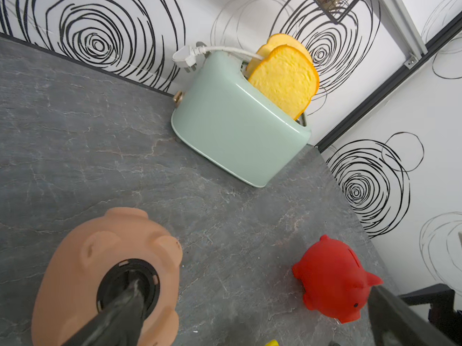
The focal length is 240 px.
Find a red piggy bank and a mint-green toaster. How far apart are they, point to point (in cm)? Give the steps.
Red piggy bank: at (336, 280), depth ≈ 36.0 cm
Mint-green toaster: at (226, 120), depth ≈ 39.1 cm
Difference across the image ≈ 29.1 cm
Depth difference = 39.1 - 36.0 = 3.1 cm
Straight-line distance = √(difference across the image² + depth difference²) = √(29.1² + 3.1²) = 29.3 cm
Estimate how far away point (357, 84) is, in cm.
75.3
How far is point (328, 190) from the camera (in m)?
0.73
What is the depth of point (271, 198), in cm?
52.1
